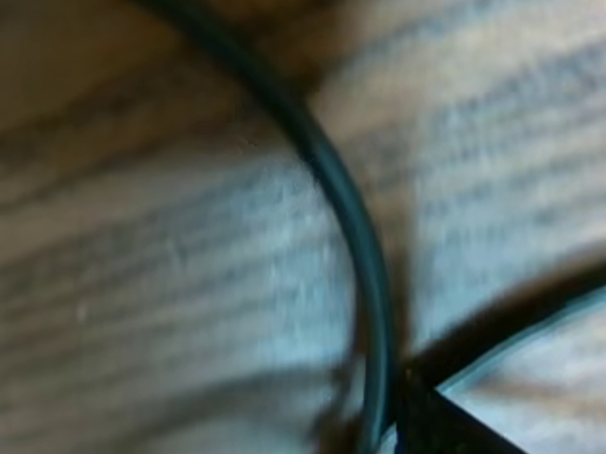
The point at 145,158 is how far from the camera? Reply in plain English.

Somewhere near 7.8 cm.

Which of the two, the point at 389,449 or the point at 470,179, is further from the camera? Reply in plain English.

The point at 389,449 is further.

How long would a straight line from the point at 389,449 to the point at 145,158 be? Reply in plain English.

Best guess: 7.0 cm.

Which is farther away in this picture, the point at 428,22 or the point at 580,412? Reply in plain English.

The point at 580,412 is the farther one.

